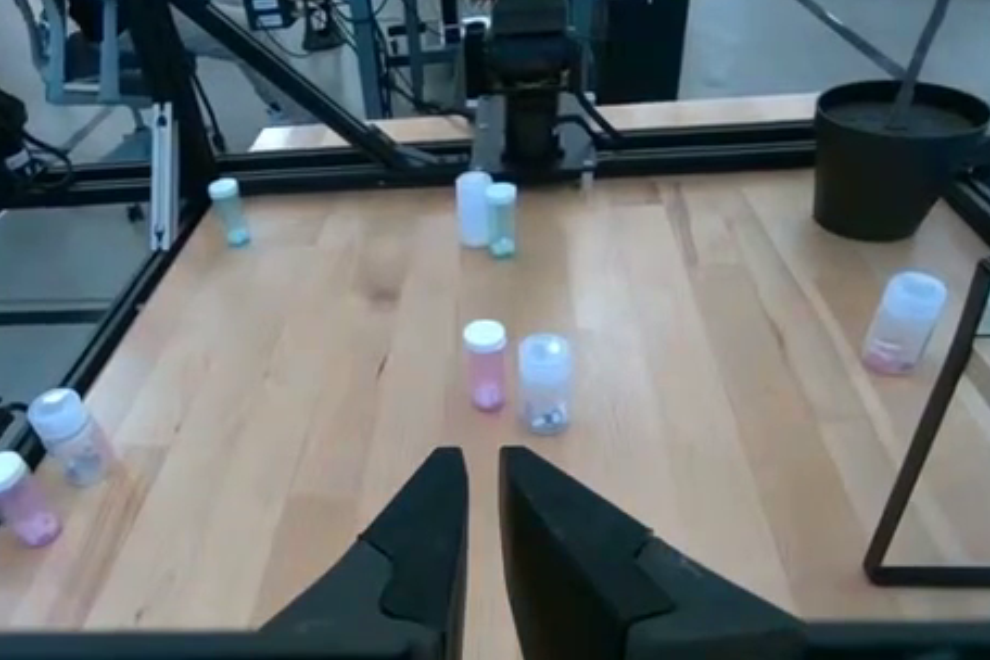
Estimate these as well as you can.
Counting items across the picture from one side, which side, left or right, should you count from for the white cap at (1, 472) to be counted before the small pink medicine bottle at (483, 333)?
left
If the white cap at (1, 472) is dragged toward the small pink medicine bottle at (483, 333), which side of the white cap at (1, 472) trails, left or right?
left
